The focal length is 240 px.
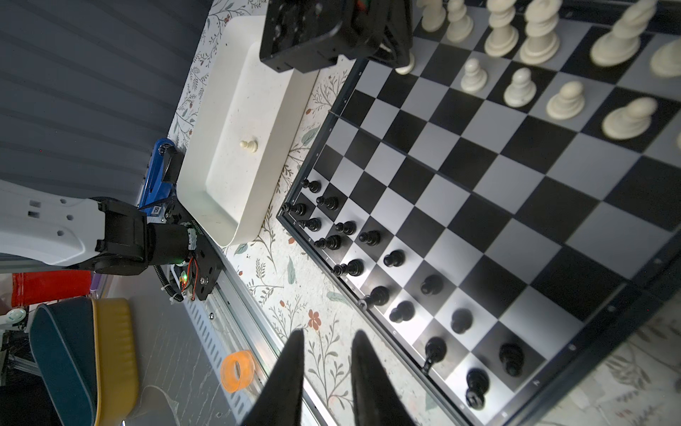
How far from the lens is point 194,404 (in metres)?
0.360

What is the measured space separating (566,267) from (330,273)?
0.537 ft

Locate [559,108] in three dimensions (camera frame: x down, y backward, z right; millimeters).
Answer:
(-54, -139, 134)

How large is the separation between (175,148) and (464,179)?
0.530 meters

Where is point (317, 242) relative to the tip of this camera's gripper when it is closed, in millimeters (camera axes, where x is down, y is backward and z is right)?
(-22, -112, -9)

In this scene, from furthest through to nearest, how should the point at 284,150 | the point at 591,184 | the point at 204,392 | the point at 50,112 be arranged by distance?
1. the point at 50,112
2. the point at 204,392
3. the point at 284,150
4. the point at 591,184

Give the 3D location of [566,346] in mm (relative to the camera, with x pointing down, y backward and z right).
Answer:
(72, -132, 132)

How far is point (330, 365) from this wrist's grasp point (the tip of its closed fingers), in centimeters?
17.4

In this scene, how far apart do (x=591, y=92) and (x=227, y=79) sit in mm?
416

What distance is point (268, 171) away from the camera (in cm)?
28.8

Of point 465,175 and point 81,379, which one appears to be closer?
point 465,175

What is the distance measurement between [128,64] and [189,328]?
496 mm

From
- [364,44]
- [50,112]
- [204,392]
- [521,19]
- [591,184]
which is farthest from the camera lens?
[50,112]

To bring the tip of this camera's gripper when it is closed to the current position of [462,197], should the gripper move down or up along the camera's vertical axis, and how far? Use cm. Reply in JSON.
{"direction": "up", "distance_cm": 5.7}

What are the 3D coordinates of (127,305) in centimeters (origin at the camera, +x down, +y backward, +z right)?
(20.7, -54.1, -45.5)

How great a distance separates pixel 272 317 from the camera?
0.956ft

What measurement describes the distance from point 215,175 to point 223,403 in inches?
12.18

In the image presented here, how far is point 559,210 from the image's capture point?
13.9 centimetres

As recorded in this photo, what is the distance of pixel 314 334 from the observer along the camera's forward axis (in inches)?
9.99

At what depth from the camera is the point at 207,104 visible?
1.235ft

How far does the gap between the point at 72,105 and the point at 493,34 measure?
67.7 centimetres

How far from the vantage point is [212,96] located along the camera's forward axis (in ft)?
1.232

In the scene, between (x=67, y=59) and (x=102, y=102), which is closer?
(x=67, y=59)

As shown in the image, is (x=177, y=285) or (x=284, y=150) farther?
(x=177, y=285)

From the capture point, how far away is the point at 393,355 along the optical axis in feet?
0.671

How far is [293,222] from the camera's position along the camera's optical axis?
0.261 metres

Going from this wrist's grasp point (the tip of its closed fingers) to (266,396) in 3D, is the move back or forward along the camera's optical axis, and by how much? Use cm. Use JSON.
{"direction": "back", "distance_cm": 3.2}
